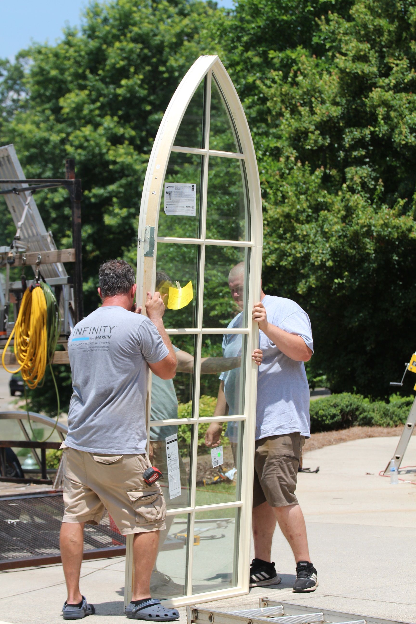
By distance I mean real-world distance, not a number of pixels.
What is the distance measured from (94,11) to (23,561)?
3865 cm

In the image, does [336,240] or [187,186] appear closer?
[187,186]

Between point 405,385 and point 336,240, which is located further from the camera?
point 405,385

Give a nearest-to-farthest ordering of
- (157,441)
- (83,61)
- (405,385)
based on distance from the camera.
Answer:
1. (157,441)
2. (405,385)
3. (83,61)

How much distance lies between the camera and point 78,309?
1273 centimetres

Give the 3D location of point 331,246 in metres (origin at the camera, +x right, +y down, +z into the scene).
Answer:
(2.60, -1.37, 27.52)

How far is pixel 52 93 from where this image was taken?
153 ft

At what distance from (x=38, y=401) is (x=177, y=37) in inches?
514

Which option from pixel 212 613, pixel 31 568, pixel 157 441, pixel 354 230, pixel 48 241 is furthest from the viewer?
pixel 354 230

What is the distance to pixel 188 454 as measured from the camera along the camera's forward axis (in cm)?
735

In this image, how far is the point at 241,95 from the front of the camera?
35.6 meters

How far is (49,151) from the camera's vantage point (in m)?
44.0

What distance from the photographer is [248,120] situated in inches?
1412

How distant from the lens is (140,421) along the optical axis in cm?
662

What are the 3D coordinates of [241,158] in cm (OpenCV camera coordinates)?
(20, -91, 778)

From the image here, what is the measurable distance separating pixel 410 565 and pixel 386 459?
10825 mm

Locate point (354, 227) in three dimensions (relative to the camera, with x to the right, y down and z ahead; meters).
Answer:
(2.98, -1.72, 26.70)

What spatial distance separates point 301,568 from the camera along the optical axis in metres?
7.48

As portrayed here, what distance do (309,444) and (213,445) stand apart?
50.2 feet

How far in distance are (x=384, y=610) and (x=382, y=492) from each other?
8077 mm

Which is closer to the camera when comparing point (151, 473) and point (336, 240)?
point (151, 473)

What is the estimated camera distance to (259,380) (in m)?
7.95

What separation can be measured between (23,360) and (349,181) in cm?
1731
